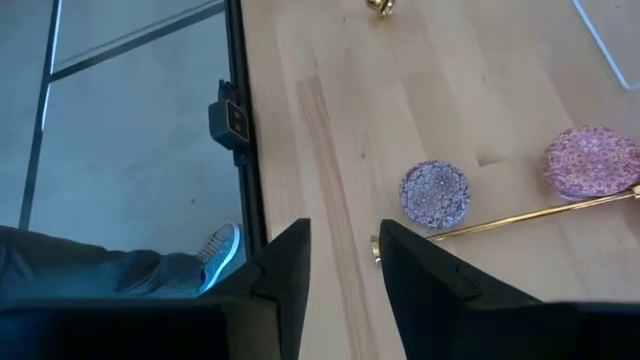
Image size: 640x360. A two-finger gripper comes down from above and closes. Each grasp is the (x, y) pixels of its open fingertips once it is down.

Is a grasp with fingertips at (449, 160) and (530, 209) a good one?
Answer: No

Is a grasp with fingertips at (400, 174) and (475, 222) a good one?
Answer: Yes

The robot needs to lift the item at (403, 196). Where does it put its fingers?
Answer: [[391, 194], [478, 208]]

